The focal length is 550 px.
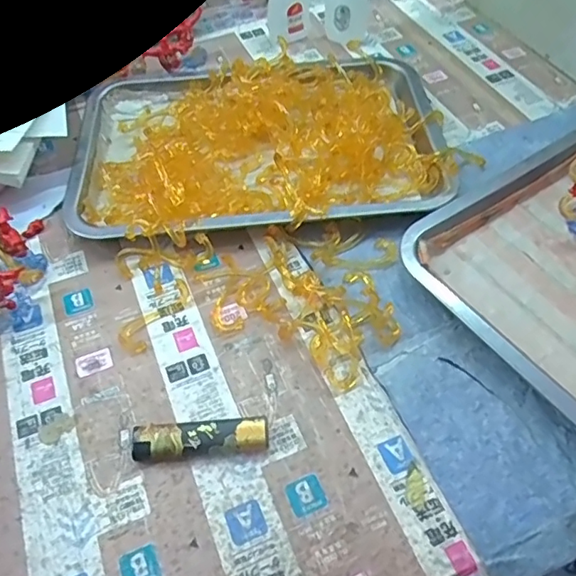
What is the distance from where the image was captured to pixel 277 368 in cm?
36.4

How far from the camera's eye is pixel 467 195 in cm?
42.2

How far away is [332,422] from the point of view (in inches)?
13.36

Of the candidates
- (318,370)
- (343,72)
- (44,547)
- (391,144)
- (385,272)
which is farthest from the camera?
(343,72)

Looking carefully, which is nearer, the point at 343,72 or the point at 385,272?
the point at 385,272

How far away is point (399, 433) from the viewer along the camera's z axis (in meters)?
0.332

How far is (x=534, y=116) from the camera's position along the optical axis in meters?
0.510

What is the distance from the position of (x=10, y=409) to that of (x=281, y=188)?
0.243m

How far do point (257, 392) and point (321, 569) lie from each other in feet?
0.359

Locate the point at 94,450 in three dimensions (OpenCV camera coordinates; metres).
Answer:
(-0.116, 0.098, 0.332)

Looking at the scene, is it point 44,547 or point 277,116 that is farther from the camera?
point 277,116

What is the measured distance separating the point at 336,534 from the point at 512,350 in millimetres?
153

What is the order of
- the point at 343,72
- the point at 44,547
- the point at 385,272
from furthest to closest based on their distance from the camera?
the point at 343,72 → the point at 385,272 → the point at 44,547

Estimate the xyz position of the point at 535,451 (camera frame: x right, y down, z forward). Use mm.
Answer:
(144, 95, 320)

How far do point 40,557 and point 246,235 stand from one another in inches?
9.95

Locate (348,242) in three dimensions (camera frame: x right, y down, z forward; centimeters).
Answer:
(4.6, -3.5, 42.2)

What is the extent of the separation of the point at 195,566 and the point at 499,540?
16.2cm

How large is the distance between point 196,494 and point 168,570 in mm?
41

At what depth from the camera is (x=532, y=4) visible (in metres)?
0.559

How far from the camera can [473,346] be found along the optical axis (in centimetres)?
36.5

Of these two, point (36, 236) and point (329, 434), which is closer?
point (329, 434)

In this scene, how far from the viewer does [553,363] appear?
1.153ft

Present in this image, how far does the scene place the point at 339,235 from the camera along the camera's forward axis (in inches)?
16.57
